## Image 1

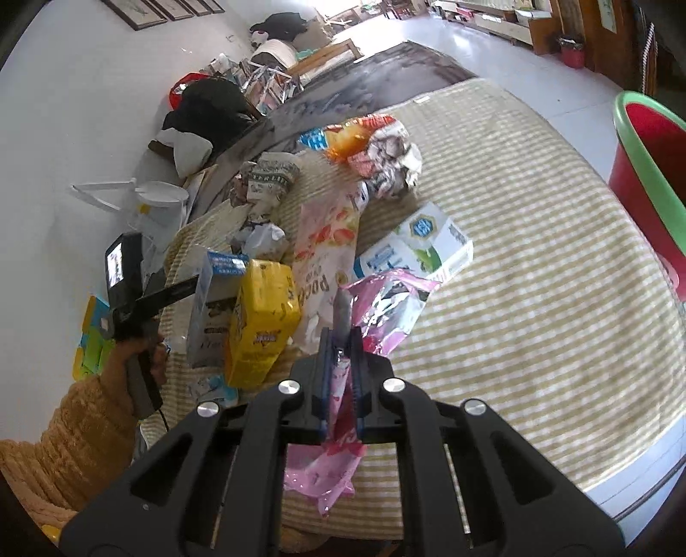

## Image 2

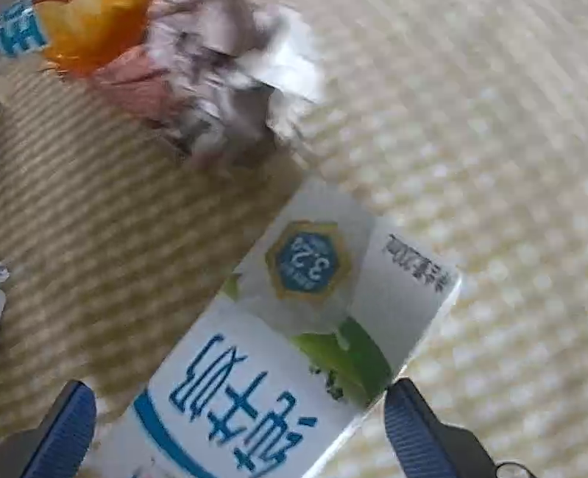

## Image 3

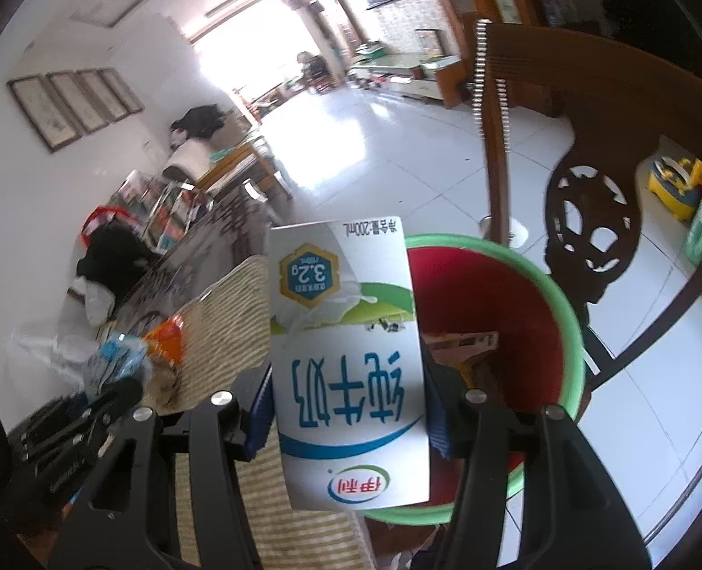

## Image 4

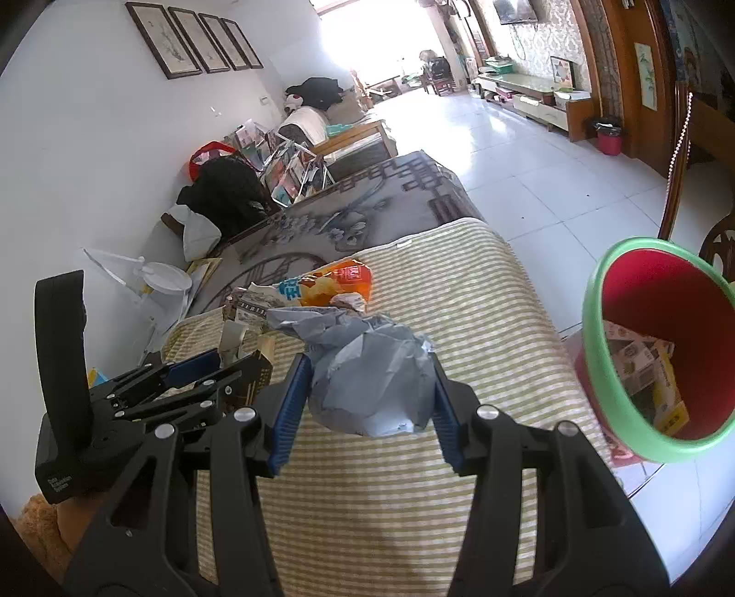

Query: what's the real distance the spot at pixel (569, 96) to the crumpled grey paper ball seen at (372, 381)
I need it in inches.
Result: They're about 103.6 inches apart.
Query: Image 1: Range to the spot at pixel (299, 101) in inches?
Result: It's roughly 22.6 inches from the lens.
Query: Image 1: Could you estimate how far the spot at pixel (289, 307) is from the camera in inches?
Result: About 7.4 inches from the camera.
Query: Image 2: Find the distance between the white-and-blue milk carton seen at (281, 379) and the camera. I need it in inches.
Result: Somewhere near 4.8 inches.
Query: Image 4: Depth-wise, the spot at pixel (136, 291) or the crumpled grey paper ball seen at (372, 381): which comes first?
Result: The crumpled grey paper ball seen at (372, 381) is the nearer one.
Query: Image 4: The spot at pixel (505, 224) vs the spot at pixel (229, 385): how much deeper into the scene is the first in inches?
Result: The gap is 49.4 inches.
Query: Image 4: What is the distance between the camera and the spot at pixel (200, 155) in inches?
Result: Around 40.5 inches.
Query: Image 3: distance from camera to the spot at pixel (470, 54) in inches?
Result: Roughly 10.0 inches.
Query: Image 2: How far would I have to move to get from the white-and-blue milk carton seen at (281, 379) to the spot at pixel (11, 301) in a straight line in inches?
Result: Roughly 6.0 inches.
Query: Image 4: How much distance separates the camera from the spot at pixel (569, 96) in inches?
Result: About 56.0 inches.
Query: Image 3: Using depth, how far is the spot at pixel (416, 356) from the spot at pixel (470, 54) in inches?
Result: Roughly 15.4 inches.
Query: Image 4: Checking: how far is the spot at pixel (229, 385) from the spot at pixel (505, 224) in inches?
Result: It's about 62.0 inches.
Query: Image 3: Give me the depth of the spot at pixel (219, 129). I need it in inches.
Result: About 106.1 inches.
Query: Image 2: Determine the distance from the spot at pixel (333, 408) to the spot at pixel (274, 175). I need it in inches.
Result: Best guess: 3.6 inches.
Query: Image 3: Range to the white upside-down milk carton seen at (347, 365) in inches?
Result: The depth is 3.6 inches.
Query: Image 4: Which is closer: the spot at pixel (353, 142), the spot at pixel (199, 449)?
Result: I'd say the spot at pixel (199, 449).
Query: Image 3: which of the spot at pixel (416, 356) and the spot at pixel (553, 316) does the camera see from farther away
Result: The spot at pixel (553, 316) is more distant.
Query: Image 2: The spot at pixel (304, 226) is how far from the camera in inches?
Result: 5.4 inches or so.
